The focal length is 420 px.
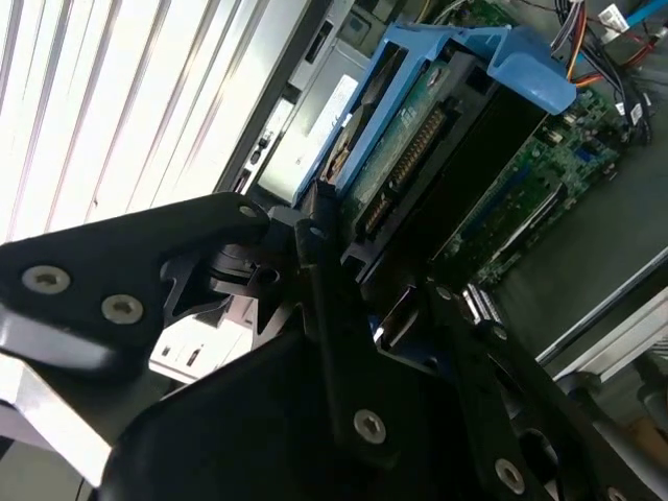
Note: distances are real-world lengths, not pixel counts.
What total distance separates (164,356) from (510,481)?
640mm

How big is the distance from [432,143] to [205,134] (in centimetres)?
39.4

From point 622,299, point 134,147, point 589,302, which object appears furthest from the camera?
point 134,147

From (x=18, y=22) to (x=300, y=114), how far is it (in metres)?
0.332

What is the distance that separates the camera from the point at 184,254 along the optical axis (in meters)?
0.089

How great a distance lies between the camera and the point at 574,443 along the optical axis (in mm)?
89

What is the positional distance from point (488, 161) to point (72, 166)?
50.5 cm

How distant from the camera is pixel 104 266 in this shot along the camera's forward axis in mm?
73

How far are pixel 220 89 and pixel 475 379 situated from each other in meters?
0.424

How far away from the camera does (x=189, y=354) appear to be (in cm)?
62.5

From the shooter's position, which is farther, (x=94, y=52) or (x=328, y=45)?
(x=94, y=52)

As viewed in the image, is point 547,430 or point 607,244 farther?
point 607,244

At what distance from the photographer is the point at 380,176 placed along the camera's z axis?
0.130m

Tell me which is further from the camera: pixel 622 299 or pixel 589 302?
pixel 589 302

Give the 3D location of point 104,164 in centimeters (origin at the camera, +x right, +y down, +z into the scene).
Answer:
(-26.2, -9.7, 47.4)

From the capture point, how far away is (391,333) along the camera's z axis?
126 millimetres

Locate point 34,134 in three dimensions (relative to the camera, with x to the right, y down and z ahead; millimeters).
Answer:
(-332, -128, 457)

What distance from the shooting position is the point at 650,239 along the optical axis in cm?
36.1

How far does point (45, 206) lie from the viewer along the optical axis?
50.1 cm

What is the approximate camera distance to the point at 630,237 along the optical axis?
15.09 inches

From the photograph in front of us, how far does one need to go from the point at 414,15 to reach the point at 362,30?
154 millimetres

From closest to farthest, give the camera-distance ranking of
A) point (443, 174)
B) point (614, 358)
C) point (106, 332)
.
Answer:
point (106, 332) < point (443, 174) < point (614, 358)

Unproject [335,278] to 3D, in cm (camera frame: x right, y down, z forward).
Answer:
(0.1, 0.7, 9.7)
